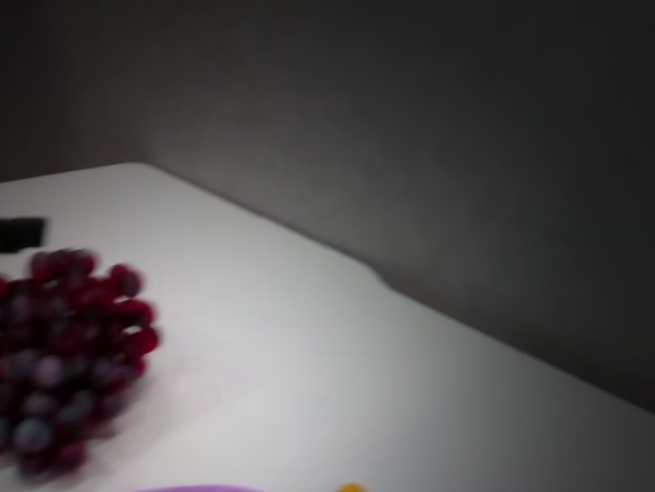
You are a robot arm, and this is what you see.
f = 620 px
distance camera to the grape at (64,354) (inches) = 14.4
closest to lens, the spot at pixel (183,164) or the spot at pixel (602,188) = spot at pixel (602,188)
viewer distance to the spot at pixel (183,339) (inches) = 19.2
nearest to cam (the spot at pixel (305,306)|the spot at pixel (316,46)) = spot at pixel (305,306)
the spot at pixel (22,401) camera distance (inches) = 14.0
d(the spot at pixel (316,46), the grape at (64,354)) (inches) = 16.3
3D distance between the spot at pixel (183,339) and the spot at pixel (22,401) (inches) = 5.7
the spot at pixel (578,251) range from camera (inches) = 20.5
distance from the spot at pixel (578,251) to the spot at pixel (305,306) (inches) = 9.4
